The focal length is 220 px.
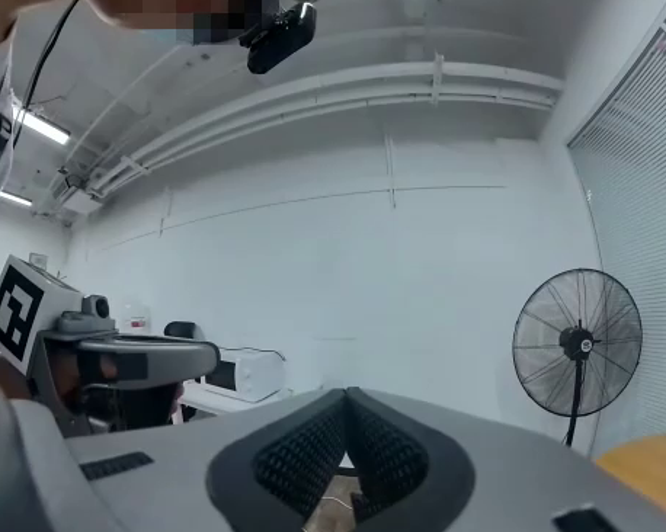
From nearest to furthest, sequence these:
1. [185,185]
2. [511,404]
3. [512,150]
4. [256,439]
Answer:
[256,439]
[511,404]
[512,150]
[185,185]

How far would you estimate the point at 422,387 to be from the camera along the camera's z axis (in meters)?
1.289

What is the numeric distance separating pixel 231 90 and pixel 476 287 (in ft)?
9.436

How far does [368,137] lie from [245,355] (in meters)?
1.907

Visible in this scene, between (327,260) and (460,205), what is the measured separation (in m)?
1.053

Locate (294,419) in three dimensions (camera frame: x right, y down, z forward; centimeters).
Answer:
(-1.6, 6.2, 7.7)

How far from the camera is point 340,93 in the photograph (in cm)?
138.4

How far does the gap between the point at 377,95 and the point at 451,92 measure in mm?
526

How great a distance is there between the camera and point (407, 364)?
134.6 cm

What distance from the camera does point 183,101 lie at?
189.6 centimetres

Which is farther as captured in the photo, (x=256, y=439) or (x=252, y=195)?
(x=252, y=195)

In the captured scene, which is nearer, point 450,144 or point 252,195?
point 450,144

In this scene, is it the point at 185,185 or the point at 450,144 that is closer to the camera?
the point at 450,144

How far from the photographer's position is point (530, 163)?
1.344 m

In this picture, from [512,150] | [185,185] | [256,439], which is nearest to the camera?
[256,439]

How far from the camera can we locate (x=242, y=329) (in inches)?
67.82

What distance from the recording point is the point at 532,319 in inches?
36.46

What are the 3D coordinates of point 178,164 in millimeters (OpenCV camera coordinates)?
(-2013, -1341, 2457)

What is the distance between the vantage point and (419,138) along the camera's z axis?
1638mm

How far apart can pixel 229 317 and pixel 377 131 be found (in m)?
2.048

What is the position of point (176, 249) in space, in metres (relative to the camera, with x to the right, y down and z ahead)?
(-1.684, -0.201, 2.125)

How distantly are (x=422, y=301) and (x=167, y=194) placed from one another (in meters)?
3.064

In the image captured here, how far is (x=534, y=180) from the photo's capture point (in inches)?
51.69
